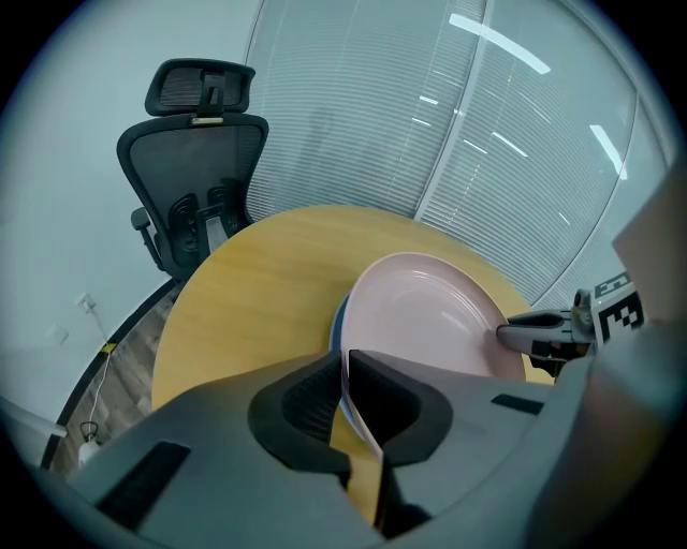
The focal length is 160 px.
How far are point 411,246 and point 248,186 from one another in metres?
0.732

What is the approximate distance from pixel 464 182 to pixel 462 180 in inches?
0.58

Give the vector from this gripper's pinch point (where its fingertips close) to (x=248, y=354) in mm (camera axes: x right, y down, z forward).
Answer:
(-115, 37, 46)

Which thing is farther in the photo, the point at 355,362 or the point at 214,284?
the point at 214,284

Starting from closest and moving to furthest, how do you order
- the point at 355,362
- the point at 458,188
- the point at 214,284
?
the point at 355,362 → the point at 214,284 → the point at 458,188

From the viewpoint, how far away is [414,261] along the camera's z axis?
17.6 centimetres

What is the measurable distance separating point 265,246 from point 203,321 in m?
0.182

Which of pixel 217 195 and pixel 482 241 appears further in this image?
pixel 482 241

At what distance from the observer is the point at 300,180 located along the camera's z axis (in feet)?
2.622

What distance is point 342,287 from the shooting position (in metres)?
0.268

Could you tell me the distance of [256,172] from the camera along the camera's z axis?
0.822 m

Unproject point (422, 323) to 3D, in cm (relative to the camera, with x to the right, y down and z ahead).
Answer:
(8.6, 5.4, 16.5)

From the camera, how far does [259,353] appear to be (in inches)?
6.35

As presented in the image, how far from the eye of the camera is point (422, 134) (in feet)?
1.736

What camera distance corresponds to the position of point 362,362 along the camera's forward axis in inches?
3.52

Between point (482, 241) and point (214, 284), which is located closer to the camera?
point (214, 284)

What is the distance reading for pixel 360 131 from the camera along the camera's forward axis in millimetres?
590

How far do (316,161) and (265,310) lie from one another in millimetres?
808

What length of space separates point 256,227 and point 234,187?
451 mm

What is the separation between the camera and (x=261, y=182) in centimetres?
85.8

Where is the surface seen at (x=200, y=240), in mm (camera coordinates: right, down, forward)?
(-582, -135, 524)

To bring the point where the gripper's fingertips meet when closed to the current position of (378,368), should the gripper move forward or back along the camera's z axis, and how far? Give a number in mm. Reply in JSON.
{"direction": "back", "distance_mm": 30}

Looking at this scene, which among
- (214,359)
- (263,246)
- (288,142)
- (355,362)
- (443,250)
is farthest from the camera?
(288,142)

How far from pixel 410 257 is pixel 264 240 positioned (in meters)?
0.282

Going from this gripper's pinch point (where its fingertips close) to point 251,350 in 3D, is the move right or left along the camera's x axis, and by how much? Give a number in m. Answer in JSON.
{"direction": "left", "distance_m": 0.113}

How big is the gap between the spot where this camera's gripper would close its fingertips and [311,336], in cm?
9.9

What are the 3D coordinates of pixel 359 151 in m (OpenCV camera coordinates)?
(0.068, -0.568, 0.647)
